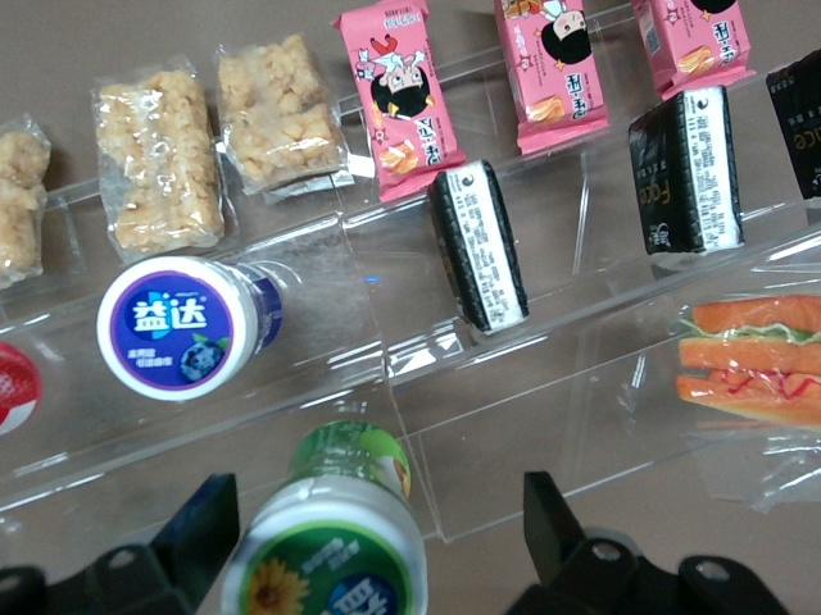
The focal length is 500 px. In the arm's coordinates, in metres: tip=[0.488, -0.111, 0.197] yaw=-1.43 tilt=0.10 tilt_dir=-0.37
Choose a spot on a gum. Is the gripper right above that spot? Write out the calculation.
Gum: at (335, 538)
Going straight down, the gripper lands at: (385, 477)
Gap right in the image ≈ -0.012 m
Gap up in the image ≈ -0.005 m
Image right, in the arm's axes = (cos(yaw), sin(yaw)) = (cos(-1.43), sin(-1.43)) = (0.140, -0.990)
Image up, in the arm's axes = (-sin(yaw), cos(yaw)) = (0.990, 0.140)
Move = gap right · image right + gap up · image up = -0.012 · (0.140, -0.990) + (-0.005) · (0.990, 0.140) = (-0.007, 0.011) m
New position = tip + move = (0.488, -0.111) + (-0.007, 0.011) = (0.481, -0.100) m
Length of the move = √((-0.007)² + 0.011²) = 0.013 m
Lined up (within 0.02 m)? 0.013 < 0.02, so yes
